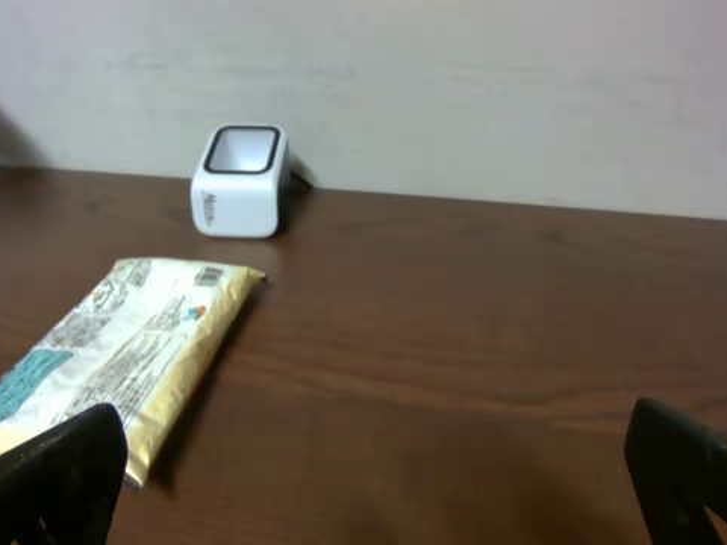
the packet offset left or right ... left 6.1 inches
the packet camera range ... 12.0 inches
